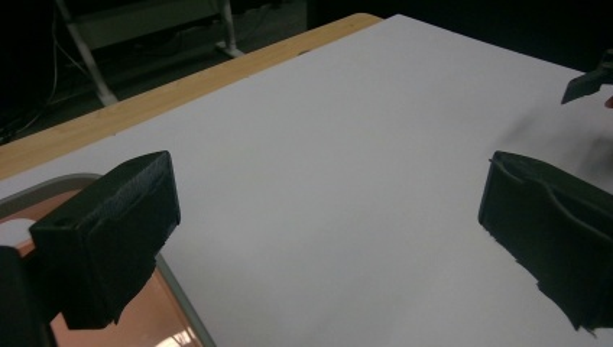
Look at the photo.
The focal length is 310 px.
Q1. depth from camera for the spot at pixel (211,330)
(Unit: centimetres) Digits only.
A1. 22.4

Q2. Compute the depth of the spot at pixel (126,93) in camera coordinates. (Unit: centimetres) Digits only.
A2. 158.9

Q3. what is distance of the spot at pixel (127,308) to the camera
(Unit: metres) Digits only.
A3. 0.230

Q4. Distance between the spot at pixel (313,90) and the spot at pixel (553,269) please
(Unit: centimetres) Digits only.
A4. 40.9

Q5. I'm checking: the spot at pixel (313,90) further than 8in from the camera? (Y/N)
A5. Y

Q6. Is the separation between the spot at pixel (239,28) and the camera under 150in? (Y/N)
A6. Y

